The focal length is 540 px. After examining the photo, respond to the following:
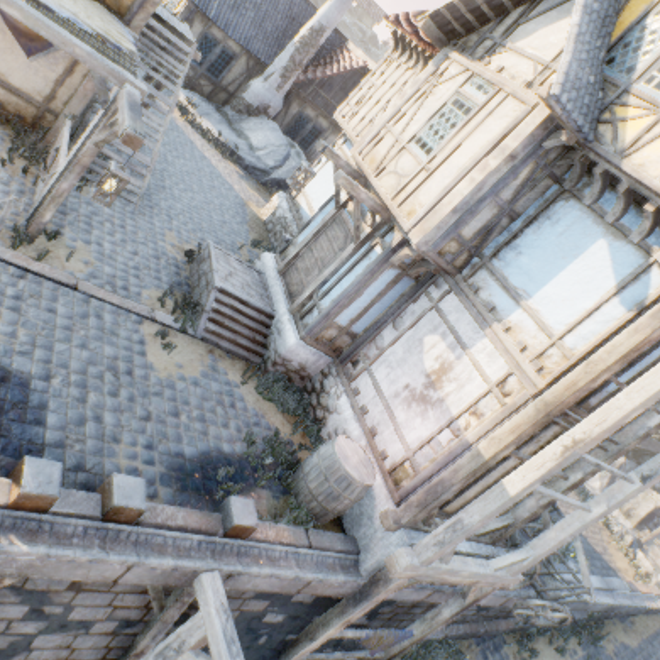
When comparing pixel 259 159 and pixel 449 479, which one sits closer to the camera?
pixel 449 479

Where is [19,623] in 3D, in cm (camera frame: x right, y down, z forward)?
(-350, 324, 646)

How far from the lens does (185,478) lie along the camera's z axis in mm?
7713

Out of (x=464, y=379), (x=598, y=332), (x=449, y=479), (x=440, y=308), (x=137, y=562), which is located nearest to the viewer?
(x=137, y=562)

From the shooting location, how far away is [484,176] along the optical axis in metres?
8.67

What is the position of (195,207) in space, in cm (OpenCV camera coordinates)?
(-363, -335, 1417)

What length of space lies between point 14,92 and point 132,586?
30.1 ft

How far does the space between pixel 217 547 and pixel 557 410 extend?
16.2 ft

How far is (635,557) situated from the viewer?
20.9 meters

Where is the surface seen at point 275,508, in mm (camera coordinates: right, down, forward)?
(-813, 2528, 8237)

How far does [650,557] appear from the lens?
1431 inches

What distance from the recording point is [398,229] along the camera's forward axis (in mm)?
9958

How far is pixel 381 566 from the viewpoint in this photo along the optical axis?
891cm

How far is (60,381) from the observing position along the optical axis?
719cm

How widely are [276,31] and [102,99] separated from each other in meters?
16.6

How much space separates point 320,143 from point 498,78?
351cm

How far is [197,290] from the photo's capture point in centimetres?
1093

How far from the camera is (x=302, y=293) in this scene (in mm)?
11407

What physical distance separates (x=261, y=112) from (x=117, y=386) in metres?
17.0

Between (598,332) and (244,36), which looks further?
(244,36)

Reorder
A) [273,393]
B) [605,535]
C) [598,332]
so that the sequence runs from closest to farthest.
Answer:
[598,332], [273,393], [605,535]

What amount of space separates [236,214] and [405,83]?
242 inches

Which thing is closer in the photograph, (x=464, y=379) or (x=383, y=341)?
(x=464, y=379)
